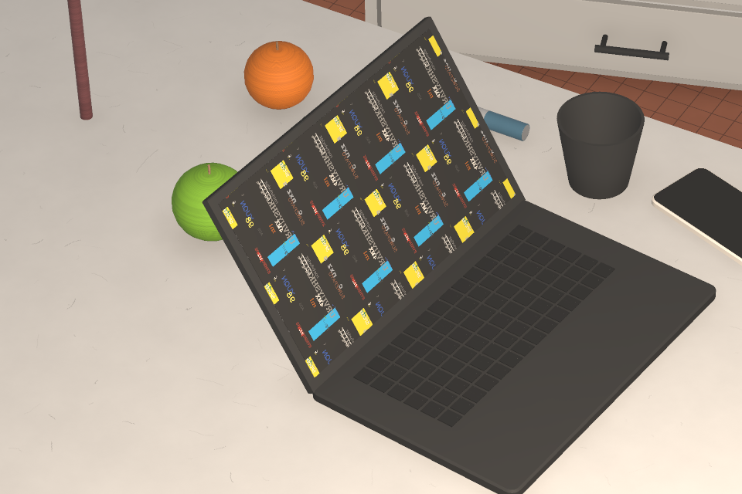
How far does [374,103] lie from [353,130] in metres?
0.038

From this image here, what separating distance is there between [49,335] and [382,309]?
12.35 inches

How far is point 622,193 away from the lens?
3.004m

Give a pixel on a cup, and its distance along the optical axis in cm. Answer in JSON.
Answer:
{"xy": [600, 142], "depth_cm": 302.8}

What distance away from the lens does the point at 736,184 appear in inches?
118.51

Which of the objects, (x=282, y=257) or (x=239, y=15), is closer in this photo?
(x=282, y=257)

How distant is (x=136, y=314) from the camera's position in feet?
9.474

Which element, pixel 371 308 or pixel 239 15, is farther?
pixel 239 15

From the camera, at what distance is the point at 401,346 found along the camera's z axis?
9.273 feet

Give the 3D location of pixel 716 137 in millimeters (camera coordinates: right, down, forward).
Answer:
(484, -154, 4289)

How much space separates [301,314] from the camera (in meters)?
2.783

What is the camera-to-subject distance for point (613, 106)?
118.26 inches

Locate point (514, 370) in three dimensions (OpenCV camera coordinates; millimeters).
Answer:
(131, 113, 2799)

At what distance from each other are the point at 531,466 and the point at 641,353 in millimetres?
178

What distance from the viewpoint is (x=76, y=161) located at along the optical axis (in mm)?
3062

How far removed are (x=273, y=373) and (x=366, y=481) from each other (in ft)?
0.541

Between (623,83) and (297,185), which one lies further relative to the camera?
(623,83)

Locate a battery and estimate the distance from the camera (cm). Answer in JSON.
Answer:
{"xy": [505, 125], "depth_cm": 306.4}

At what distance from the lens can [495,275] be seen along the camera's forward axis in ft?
9.509
